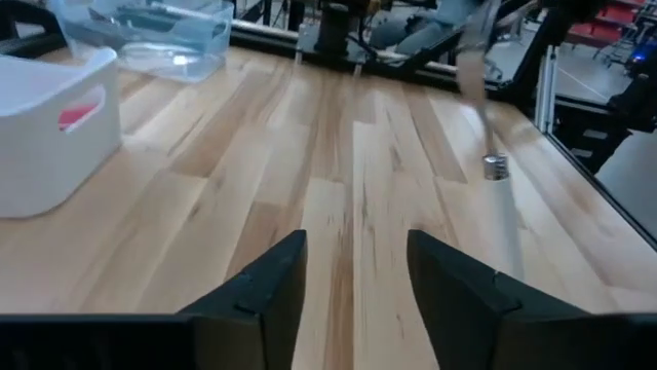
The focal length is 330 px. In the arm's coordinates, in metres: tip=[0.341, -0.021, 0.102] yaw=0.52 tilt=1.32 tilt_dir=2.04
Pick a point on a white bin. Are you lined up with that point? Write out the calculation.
White bin: pixel (51, 153)
Going straight down, the gripper lands: below the picture
Offset right in the picture ≈ -0.189 m
Offset up in the picture ≈ 0.116 m
Picture right, in the arm's axes = (cos(yaw), sin(yaw)) = (cos(0.52), sin(0.52)) = (0.868, 0.497)
Picture up, in the arm's axes = (-sin(yaw), cos(yaw)) = (-0.497, 0.868)
Move = offset right * picture right + offset up * picture up = -0.189 * (0.868, 0.497) + 0.116 * (-0.497, 0.868) = (-0.222, 0.007) m
Target = tip + move = (0.341, -0.021) + (-0.222, 0.007) = (0.119, -0.014) m
Length of the move = sqrt((-0.222)^2 + 0.007^2) = 0.222 m
Lined up (within 0.02 m)? 0.222 >= 0.02, so no
